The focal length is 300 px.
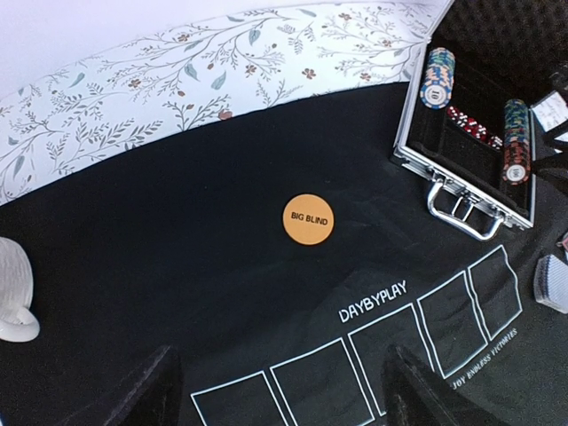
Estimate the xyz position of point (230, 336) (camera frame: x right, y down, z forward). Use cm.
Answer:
(-4.5, 11.2, 24.7)

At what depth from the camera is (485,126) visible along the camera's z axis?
34.6cm

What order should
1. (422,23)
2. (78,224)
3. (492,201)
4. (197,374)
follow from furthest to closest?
(422,23)
(492,201)
(78,224)
(197,374)

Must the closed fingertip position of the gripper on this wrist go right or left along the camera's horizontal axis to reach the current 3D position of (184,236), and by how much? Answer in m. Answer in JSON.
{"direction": "left", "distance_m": 0.090}

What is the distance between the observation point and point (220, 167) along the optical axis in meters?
0.291

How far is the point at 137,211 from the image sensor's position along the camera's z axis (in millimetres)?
270

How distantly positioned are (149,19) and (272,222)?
311 mm

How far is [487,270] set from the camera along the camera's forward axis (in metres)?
0.288

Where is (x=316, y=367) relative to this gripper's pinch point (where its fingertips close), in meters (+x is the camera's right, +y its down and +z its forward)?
(0.031, 0.090, 0.151)

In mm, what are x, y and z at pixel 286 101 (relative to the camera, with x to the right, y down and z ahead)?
(5, -120, 324)

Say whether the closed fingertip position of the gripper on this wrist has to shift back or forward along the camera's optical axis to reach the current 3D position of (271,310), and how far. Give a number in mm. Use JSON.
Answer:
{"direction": "forward", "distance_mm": 163}

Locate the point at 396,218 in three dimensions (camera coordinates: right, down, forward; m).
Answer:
(0.117, 0.010, 0.294)

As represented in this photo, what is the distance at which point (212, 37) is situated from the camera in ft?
1.131

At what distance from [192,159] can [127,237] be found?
0.100 metres

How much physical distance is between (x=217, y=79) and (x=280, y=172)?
0.139 meters

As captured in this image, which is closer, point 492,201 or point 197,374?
point 197,374

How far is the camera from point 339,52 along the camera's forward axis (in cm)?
35.7

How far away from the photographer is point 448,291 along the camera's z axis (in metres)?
0.276

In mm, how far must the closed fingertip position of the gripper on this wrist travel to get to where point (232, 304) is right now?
170

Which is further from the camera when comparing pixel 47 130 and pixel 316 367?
pixel 47 130

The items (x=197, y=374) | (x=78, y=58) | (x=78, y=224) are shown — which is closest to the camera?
(x=197, y=374)

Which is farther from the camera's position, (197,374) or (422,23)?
(422,23)

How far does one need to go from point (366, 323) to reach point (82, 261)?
0.279 m

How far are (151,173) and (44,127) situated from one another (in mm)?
177

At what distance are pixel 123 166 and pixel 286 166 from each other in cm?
16.8

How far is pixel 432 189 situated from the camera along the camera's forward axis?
289mm

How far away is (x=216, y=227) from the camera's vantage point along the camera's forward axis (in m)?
0.274
